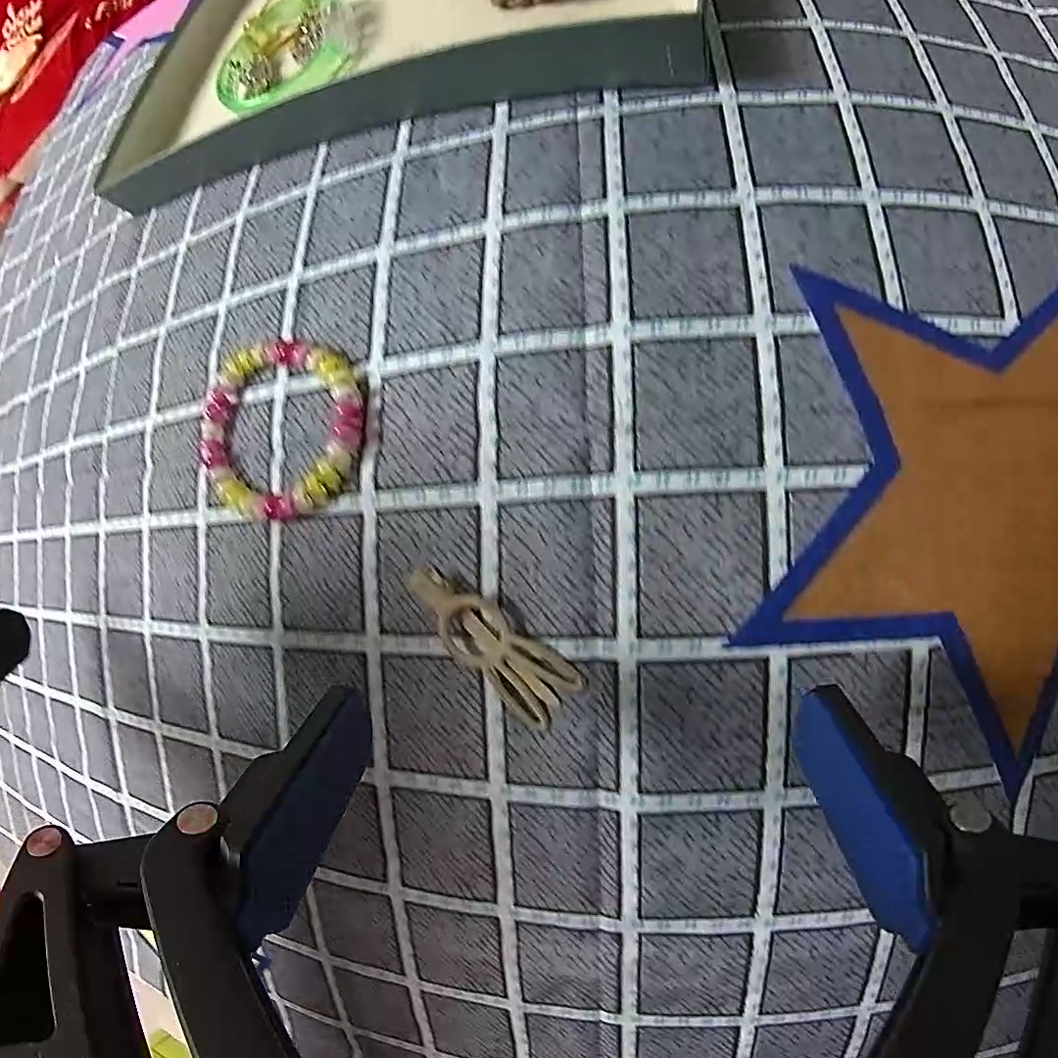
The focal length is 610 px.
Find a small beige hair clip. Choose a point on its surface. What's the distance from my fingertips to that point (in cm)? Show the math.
Where the fingertips would meet: at (586, 700), depth ≈ 12.9 cm
Small beige hair clip: at (498, 643), depth ≈ 16.3 cm
Forward = object depth - fingertip depth = 16.3 - 12.9 = 3.4 cm
Right of the fingertips ≈ -2.4 cm
Down from the fingertips ≈ -0.7 cm
Straight-line distance = √(forward² + right² + down²) = √(3.4² + (-2.4)² + (-0.7)²) = 4.2 cm
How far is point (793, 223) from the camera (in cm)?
15.1
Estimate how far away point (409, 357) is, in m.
0.17
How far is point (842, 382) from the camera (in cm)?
14.7
